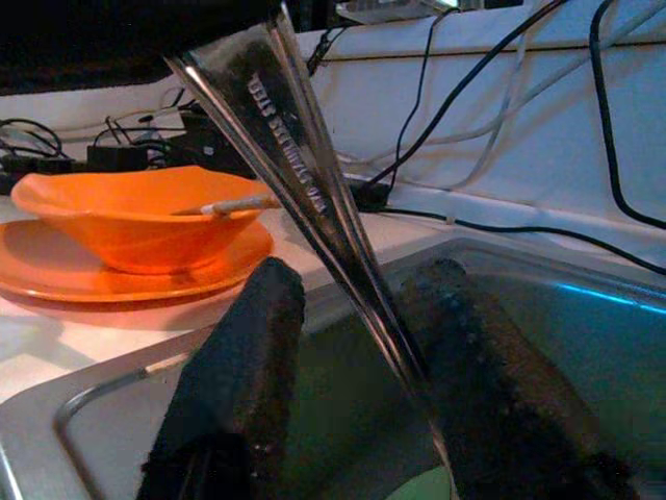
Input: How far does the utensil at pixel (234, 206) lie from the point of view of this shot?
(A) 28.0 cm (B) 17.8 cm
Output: A
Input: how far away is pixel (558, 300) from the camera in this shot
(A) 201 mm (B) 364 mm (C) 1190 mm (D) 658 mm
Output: B
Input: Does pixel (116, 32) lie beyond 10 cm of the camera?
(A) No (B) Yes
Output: A
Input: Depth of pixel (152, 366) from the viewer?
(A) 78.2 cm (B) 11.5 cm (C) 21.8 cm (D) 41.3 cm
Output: C
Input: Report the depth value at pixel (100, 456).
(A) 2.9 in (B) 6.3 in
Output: B
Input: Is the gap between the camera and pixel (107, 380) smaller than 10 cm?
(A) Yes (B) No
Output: B
